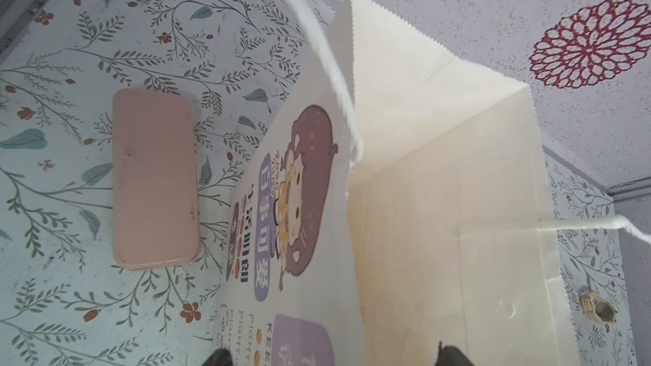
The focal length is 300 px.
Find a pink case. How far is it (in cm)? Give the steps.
Pixel: (155, 208)
Endpoints: (155, 92), (156, 266)
Size in the image = sqrt((156 - 155)**2 + (266 - 92)**2) = 174 px
Physical size ~ 16.1 cm
Distance from the camera = focal length * physical size / size in the image = 300 * 16.1 / 174 = 27.8 cm
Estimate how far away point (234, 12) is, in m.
0.41
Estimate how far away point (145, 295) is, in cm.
28.7
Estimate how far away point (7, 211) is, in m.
0.26
